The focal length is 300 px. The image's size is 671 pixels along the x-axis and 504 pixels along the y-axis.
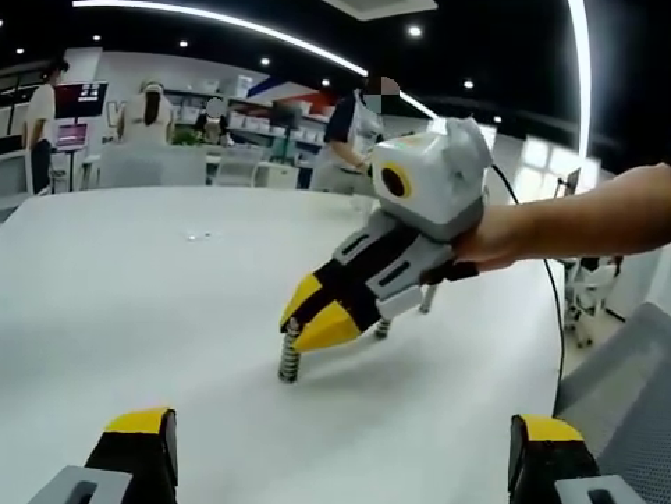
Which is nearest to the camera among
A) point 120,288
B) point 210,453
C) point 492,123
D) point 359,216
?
point 210,453

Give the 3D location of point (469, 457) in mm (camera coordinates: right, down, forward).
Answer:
(100, 152, 164)

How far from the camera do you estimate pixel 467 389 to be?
0.807 ft

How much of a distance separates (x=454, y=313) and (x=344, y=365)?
0.232 meters

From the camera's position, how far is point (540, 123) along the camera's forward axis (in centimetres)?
361.5

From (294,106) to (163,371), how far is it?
435.0 centimetres

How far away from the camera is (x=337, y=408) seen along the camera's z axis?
0.201 metres

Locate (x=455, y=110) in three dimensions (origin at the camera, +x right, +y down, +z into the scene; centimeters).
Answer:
(214.0, -263.8, 462.7)

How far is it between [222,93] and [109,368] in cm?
548.3

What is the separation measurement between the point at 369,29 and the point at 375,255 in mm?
4642

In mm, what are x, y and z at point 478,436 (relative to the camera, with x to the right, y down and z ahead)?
(117, 149, 185)

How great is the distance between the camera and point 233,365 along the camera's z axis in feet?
0.728

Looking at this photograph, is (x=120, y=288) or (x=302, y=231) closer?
(x=120, y=288)

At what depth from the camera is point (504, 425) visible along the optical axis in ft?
0.649

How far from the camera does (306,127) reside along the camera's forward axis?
4935 millimetres

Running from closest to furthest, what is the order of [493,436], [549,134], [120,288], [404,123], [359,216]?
[493,436] → [120,288] → [359,216] → [549,134] → [404,123]

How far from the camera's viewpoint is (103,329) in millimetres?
210

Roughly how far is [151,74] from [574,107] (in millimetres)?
6495

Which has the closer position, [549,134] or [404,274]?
[404,274]

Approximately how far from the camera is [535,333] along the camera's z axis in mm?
400

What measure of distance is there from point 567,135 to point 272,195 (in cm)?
491.2

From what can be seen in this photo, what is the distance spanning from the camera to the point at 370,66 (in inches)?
174.54
